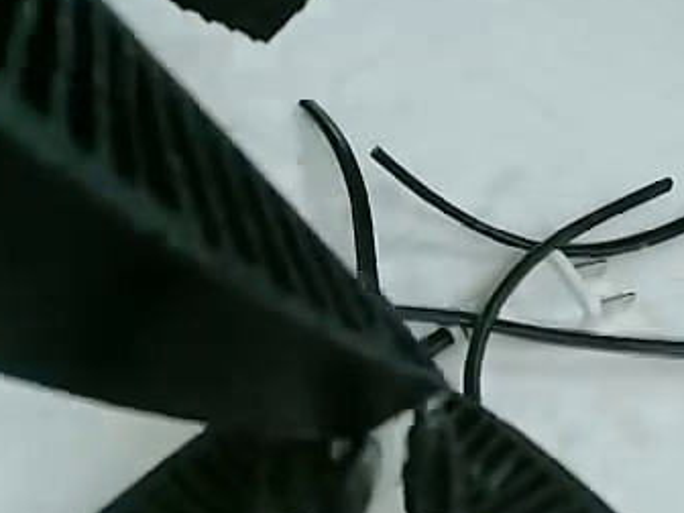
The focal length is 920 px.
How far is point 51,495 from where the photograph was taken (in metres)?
0.21

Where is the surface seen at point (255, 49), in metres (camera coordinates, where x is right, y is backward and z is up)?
(-0.029, -0.314, 0.070)

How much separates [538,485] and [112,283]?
0.06m

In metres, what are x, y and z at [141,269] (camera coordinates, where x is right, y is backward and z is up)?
(-0.013, -0.063, -0.001)

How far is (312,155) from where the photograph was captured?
279 millimetres

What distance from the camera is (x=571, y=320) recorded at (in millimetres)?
236

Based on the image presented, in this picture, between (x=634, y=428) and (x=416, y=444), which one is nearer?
(x=416, y=444)

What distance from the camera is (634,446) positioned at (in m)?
0.21

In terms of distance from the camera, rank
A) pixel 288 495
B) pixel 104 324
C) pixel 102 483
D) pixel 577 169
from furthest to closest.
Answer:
pixel 577 169
pixel 102 483
pixel 288 495
pixel 104 324

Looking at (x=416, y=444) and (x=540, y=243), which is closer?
(x=416, y=444)

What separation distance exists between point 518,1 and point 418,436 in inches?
9.72

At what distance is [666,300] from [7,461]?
16.8 cm

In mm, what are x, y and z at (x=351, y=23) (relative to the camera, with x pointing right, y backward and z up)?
(3, -323, 82)

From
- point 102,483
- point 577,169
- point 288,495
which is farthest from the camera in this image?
point 577,169

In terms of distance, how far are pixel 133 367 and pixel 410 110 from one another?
0.760 feet

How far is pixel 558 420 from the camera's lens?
21.6cm

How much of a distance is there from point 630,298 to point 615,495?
5.8cm

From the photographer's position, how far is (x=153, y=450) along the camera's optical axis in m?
0.22

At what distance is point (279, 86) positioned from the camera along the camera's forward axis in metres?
0.30

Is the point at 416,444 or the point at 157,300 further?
the point at 416,444

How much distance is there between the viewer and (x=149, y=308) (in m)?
0.07

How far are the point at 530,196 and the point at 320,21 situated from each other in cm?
10.7

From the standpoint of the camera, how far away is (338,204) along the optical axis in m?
0.27
